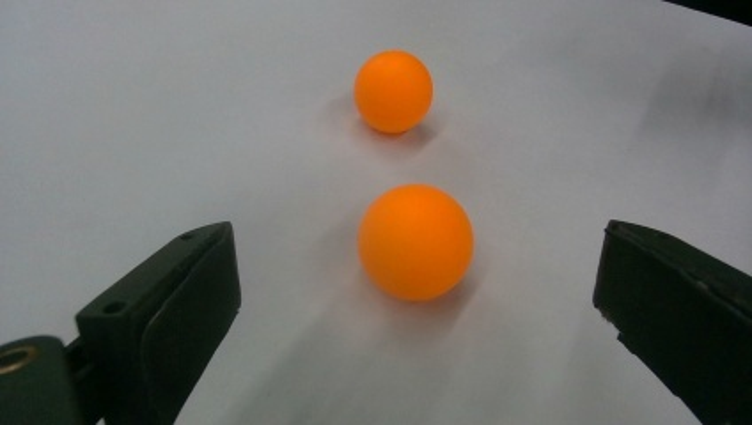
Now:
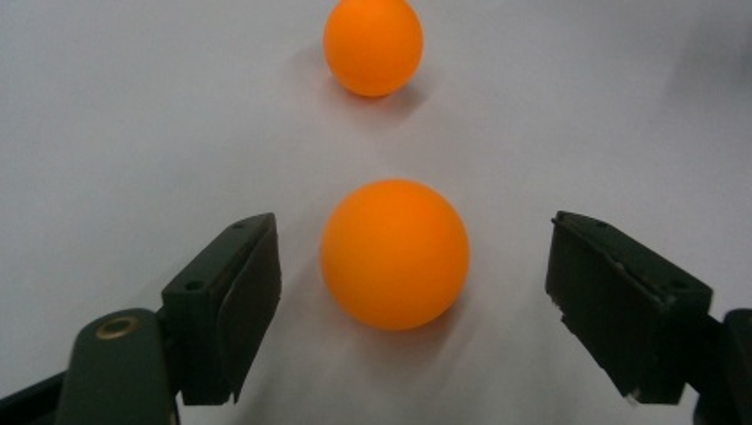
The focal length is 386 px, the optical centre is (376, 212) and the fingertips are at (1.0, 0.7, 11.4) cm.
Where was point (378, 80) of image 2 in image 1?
[397, 119]
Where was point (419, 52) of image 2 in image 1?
[430, 97]
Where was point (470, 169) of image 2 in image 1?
[476, 188]
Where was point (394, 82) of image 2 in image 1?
[410, 121]
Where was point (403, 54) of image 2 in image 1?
[417, 98]
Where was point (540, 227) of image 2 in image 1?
[537, 232]
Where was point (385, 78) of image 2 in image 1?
[403, 118]
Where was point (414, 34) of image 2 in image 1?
[426, 84]
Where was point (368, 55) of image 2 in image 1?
[389, 99]
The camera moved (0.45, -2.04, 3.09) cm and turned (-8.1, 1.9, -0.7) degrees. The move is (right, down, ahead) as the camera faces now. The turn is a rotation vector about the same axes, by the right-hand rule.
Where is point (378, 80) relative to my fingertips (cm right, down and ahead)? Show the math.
Match in image 1: (397, 119)
Lens distortion: small
With the camera's turn undone = (397, 119) rotated by (8.1, -1.9, 0.7) degrees = (386, 59)
Disparity in y = 59 - 80 = -21 px
Pixels from centre = 59 - 212 = -153 px
Depth = (focal length * move down - pixels from centre * move ahead) / disparity = (386 * (-2.04) - (-153) * 3.09) / (-21) = (-787.44 - (-472.77)) / (-21) = -314.67 / (-21) = 15.0 cm
Right of the camera = (x - centre x) * depth / focal length = (378 - 376) * 15.0 / 386 = 0.1 cm
Down from the camera = (y - centre y) * depth / focal length = (80 - 212) * 15.0 / 386 = -5.1 cm
From the fingertips = (right, down, depth) - fingertips = (0.1, -5.1, 15.0) - (1.0, 0.7, 11.4) = (-0.9, -5.8, 3.6) cm
Between the fingers? no
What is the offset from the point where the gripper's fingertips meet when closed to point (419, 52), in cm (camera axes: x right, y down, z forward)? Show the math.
Match in image 1: (430, 97)
Lens distortion: small
With the camera's turn undone = (430, 97) rotated by (8.1, -1.9, 0.7) degrees = (421, 36)
Disparity in y = 36 - 52 = -16 px
Pixels from centre = 36 - 212 = -176 px
Depth = (focal length * move down - pixels from centre * move ahead) / disparity = (386 * (-2.04) - (-176) * 3.09) / (-16) = (-787.44 - (-543.84)) / (-16) = -243.6 / (-16) = 15.2 cm
Right of the camera = (x - centre x) * depth / focal length = (419 - 376) * 15.2 / 386 = 1.7 cm
Down from the camera = (y - centre y) * depth / focal length = (52 - 212) * 15.2 / 386 = -6.3 cm
From the fingertips = (right, down, depth) - fingertips = (1.7, -6.3, 15.2) - (1.0, 0.7, 11.4) = (0.7, -7.0, 3.8) cm
Between the fingers? no
